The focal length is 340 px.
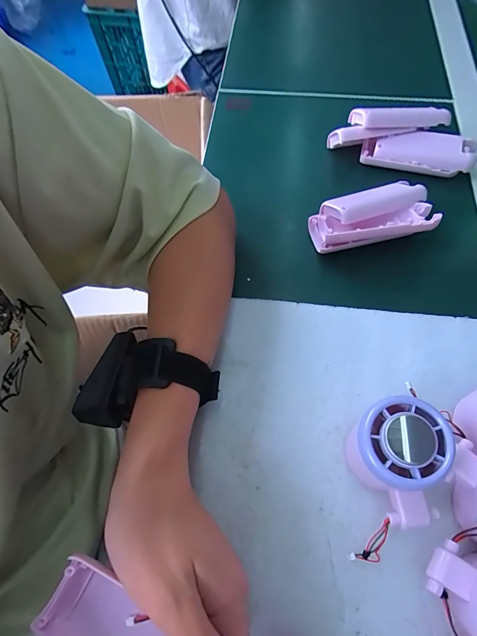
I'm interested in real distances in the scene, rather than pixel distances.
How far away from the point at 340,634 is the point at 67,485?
0.27 m

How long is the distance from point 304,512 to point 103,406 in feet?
0.52

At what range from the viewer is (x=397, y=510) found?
18.5 cm

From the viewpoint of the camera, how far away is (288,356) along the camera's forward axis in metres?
0.28

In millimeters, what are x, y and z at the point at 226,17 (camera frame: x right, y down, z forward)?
(-15, -638, 835)

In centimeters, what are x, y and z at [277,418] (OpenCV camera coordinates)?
(3.1, 8.0, 25.1)

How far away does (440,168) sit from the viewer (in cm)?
36.2

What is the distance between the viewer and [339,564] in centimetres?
19.6

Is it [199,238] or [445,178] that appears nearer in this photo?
[199,238]

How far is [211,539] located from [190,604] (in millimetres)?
31

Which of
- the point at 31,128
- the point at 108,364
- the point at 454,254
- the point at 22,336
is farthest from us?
the point at 454,254

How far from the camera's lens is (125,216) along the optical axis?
0.851 feet

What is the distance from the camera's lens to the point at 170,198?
259mm

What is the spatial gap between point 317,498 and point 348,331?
0.14m

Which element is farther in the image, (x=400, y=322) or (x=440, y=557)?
(x=400, y=322)

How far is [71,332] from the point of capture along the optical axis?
0.29 m

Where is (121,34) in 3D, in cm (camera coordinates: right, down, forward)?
(-42.2, -103.4, 147.1)

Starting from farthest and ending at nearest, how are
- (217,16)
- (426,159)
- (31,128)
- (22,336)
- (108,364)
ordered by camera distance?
1. (217,16)
2. (426,159)
3. (108,364)
4. (22,336)
5. (31,128)

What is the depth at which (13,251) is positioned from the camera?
228 millimetres

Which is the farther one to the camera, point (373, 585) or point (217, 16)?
point (217, 16)

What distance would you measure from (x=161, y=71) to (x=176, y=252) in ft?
3.00

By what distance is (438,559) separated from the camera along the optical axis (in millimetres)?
170

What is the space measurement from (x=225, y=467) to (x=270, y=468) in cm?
3.3
